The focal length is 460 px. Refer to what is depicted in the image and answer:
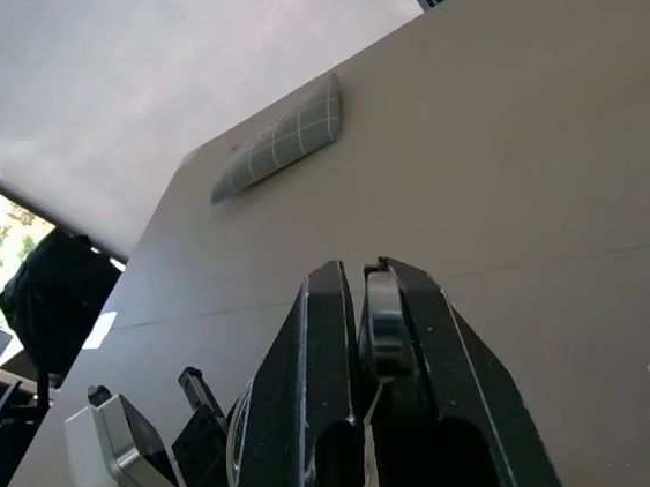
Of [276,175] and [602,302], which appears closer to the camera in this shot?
[602,302]

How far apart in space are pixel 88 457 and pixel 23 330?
1296 millimetres

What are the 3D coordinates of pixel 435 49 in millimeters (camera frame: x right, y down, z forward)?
(123, -216, 505)

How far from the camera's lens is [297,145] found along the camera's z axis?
1.848 feet

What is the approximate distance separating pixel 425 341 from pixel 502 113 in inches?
14.07

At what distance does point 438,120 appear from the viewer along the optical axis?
0.429 meters

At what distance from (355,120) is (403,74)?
75 mm

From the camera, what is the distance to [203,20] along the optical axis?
86.5 cm

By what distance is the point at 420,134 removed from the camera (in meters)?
0.435

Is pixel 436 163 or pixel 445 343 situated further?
pixel 436 163

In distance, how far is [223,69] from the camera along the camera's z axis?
94.6 cm

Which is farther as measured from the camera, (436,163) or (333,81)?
(333,81)

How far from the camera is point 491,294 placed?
290 mm

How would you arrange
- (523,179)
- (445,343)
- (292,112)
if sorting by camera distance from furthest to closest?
(292,112) > (523,179) > (445,343)

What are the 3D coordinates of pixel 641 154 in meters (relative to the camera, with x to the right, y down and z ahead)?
(0.190, -0.054, 0.276)

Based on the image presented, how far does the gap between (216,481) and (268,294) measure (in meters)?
0.247

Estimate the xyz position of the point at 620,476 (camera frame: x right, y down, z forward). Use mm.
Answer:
(128, 100, 198)

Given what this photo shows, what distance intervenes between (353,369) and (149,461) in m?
0.169

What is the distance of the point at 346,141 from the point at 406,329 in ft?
1.533

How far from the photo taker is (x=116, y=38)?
36.75 inches

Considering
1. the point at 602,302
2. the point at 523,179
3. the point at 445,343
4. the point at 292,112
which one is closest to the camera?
the point at 445,343

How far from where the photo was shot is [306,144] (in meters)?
0.557

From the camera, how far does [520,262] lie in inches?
11.37
